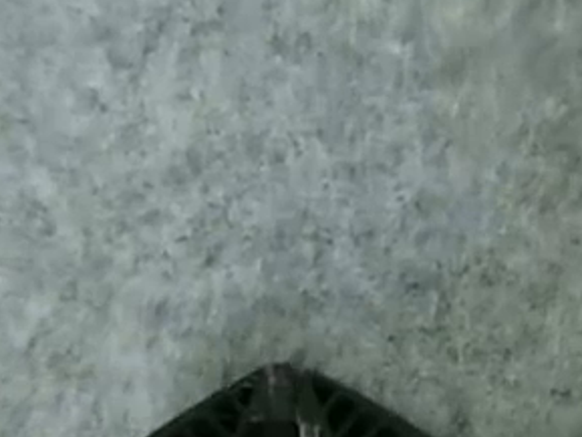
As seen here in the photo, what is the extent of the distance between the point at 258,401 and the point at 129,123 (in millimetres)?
38

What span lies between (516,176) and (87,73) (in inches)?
2.22

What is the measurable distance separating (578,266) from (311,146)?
3.9cm

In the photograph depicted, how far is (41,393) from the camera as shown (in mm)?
115

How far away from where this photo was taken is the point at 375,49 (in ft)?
0.39

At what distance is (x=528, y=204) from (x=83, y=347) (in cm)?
6.0

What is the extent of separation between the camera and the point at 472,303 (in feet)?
0.39

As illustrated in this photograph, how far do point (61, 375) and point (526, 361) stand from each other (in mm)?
60

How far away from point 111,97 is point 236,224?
22mm

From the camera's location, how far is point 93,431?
4.55 inches

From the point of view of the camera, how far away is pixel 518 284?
12.0 cm

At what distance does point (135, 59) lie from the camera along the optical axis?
0.12m

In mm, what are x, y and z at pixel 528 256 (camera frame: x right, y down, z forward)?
(31, 5, 120)

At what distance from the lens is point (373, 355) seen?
118 mm

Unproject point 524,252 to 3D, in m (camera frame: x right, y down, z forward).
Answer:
(0.031, 0.005, 0.120)

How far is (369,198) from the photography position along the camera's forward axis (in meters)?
0.12

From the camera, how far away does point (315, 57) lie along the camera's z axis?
0.12 meters

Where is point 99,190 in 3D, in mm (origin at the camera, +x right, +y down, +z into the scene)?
(-24, -3, 115)
